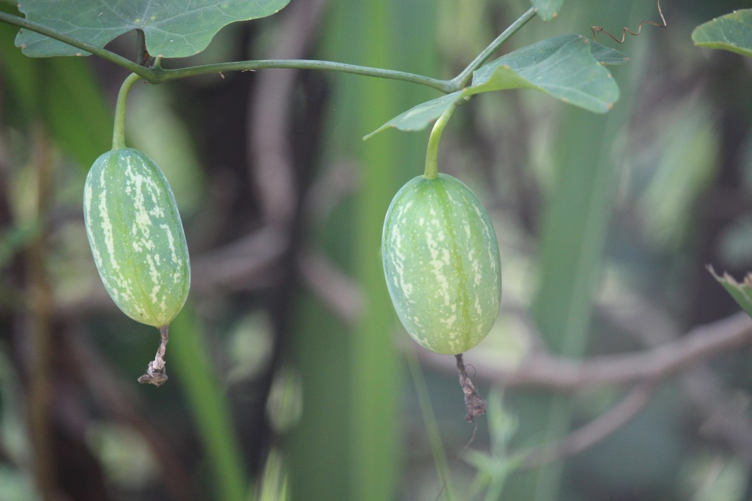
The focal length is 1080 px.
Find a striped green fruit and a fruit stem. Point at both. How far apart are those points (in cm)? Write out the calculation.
Striped green fruit: pixel (136, 237), depth ≈ 28.1 cm
Fruit stem: pixel (435, 143), depth ≈ 28.4 cm
Offset in the image plane ≈ 8.2 cm
Depth offset = 28.4 - 28.1 = 0.3 cm
Total distance = sqrt(offset in the image plane^2 + depth offset^2) = sqrt(8.2^2 + 0.3^2) = 8.2 cm
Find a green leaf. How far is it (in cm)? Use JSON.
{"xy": [539, 72], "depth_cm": 26.8}
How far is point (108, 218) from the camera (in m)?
0.281
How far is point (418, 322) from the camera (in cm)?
29.0
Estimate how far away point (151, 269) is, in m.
0.279
